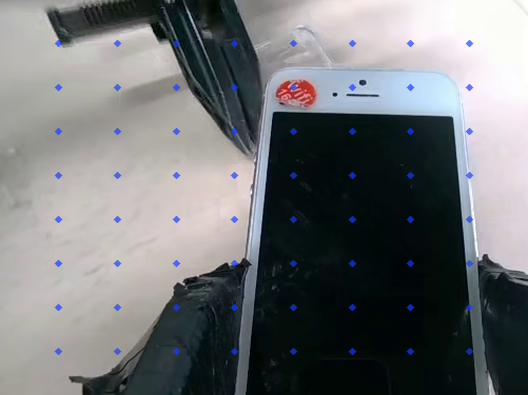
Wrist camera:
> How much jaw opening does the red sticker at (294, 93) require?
12 millimeters
